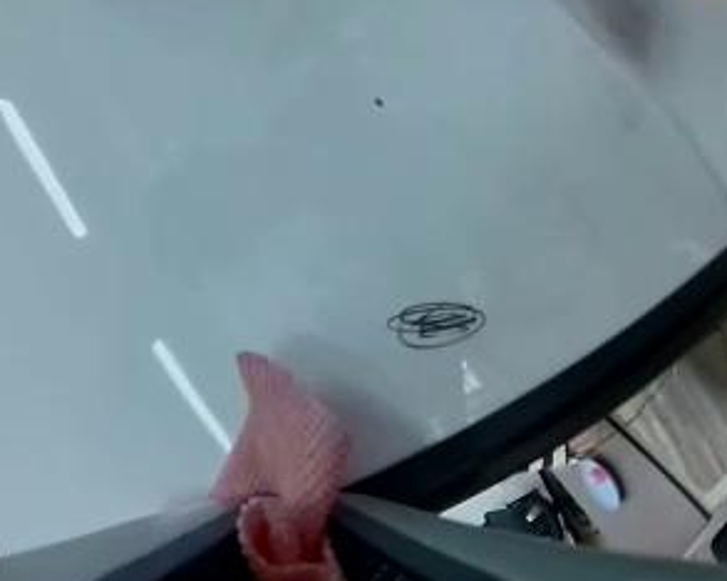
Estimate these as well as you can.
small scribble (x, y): (x=435, y=326)
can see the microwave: N.
